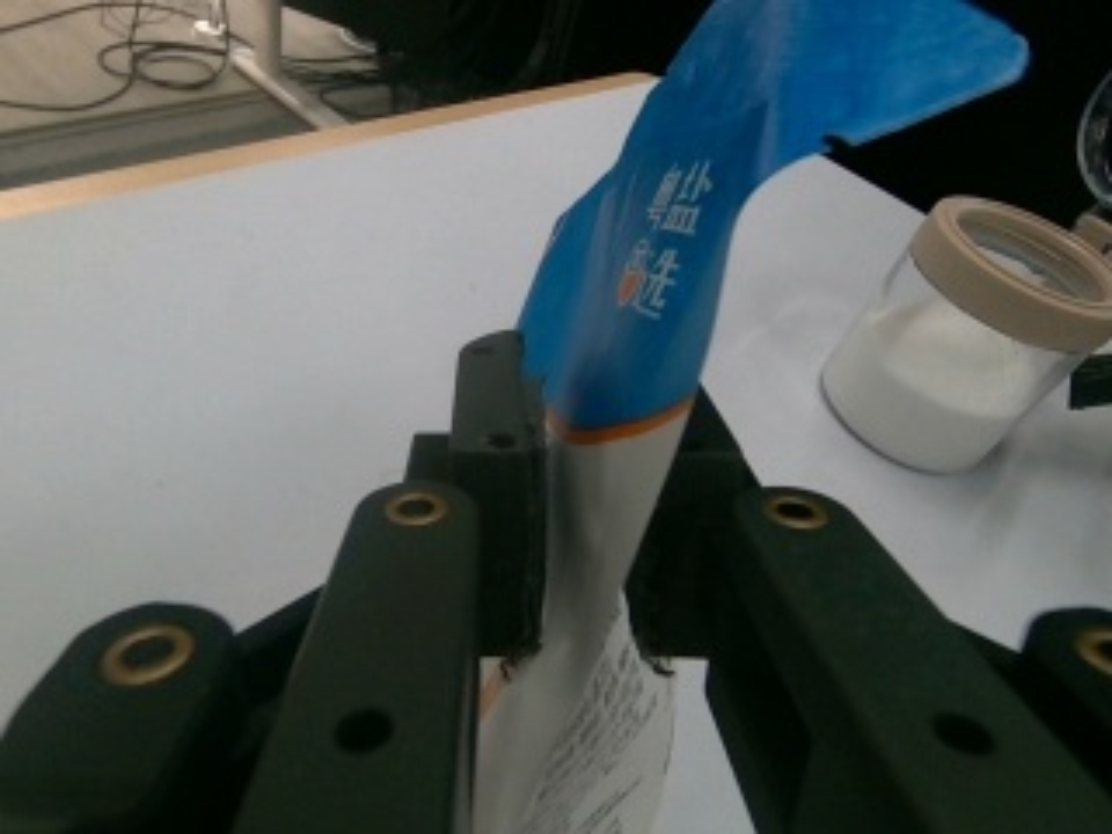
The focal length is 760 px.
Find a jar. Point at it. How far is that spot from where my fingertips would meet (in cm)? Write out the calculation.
Where the fingertips would meet: at (581, 429), depth ≈ 11.2 cm
Jar: at (1002, 304), depth ≈ 27.2 cm
Forward = object depth - fingertip depth = 27.2 - 11.2 = 16.0 cm
Right of the fingertips ≈ 16.7 cm
Down from the fingertips ≈ -4.3 cm
Distance = sqrt(forward^2 + right^2 + down^2) = sqrt(16.0^2 + 16.7^2 + (-4.3)^2) = 23.5 cm
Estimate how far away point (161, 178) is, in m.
0.368
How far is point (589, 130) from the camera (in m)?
0.503
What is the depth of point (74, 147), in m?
1.491
